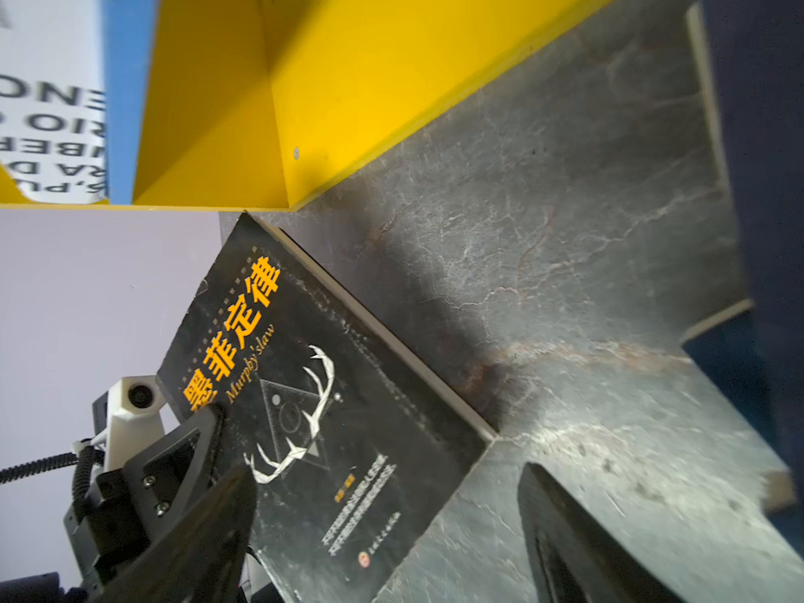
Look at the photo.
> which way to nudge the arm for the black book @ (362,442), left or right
Left.
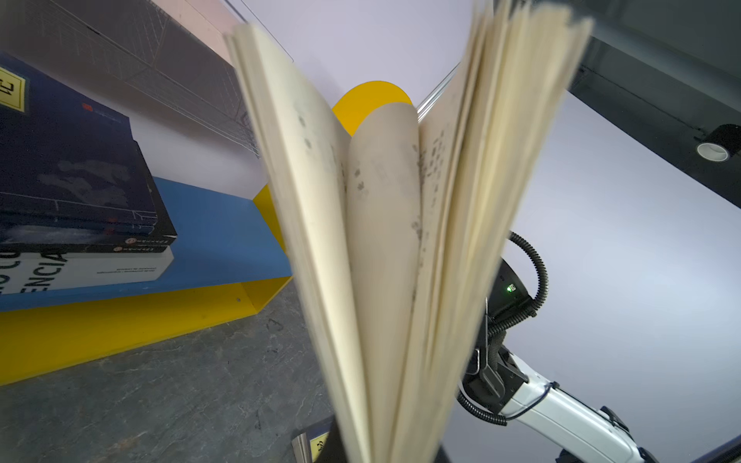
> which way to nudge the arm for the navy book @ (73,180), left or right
Left.
